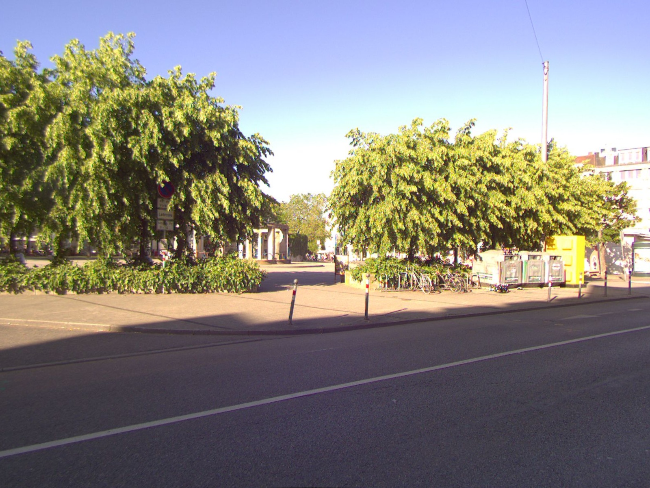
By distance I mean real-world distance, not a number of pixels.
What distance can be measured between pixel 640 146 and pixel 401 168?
78991 mm

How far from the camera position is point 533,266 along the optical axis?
1815cm

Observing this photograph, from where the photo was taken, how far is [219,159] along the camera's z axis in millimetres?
14006

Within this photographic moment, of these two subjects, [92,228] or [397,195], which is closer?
[92,228]

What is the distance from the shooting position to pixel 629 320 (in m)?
9.47

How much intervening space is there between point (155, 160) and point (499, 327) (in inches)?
414

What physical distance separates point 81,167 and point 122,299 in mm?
3699

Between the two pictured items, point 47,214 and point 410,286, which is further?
point 410,286

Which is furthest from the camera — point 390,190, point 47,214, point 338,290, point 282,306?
point 390,190

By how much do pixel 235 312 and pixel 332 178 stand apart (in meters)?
9.53

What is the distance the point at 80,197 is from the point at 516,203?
17455 millimetres

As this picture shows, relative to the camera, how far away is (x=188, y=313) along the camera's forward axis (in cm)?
926

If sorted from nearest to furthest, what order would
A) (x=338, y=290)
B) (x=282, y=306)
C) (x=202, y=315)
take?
1. (x=202, y=315)
2. (x=282, y=306)
3. (x=338, y=290)

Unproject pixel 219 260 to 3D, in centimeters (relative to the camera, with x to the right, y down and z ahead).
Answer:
(-384, 57, 1438)

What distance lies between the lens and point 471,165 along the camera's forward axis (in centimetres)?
1684

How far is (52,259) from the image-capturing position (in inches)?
515

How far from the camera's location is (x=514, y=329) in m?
8.34

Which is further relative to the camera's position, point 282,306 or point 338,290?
point 338,290

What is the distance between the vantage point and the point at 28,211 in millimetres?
11926

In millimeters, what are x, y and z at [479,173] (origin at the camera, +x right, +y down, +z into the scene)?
(6792, -2963, 17825)

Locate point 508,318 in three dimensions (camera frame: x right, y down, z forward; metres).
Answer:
(4.48, 1.76, 9.94)

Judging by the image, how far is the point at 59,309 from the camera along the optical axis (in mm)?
9248

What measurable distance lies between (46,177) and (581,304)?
1638 cm
